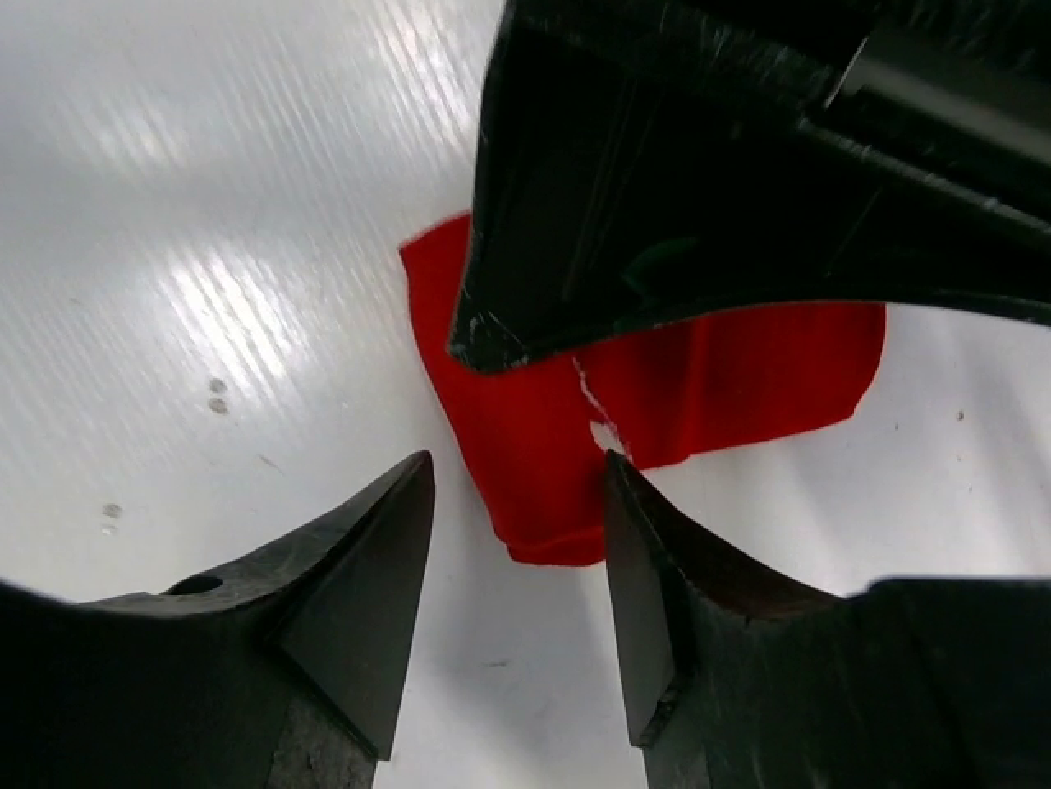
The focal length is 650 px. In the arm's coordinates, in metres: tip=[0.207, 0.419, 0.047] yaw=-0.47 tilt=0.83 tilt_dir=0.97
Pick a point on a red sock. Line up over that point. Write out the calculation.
Red sock: at (728, 378)
Going straight down, the gripper lands at: (505, 452)
Error right in the image ≈ 0.065 m
Error up in the image ≈ 0.021 m
Image right, in the arm's axes = (cos(yaw), sin(yaw)) = (cos(-0.47), sin(-0.47)) = (0.892, -0.453)
Image up, in the arm's axes = (-sin(yaw), cos(yaw)) = (0.453, 0.892)
Move = error right × image right + error up × image up = 0.065 × (0.892, -0.453) + 0.021 × (0.453, 0.892) = (0.067, -0.011) m
Target = tip + move = (0.207, 0.419) + (0.067, -0.011) = (0.274, 0.408) m
Distance to move = √(0.067² + (-0.011)²) = 0.068 m
Lined up before moving (within 0.02 m)? 0.068 ≥ 0.02, so no
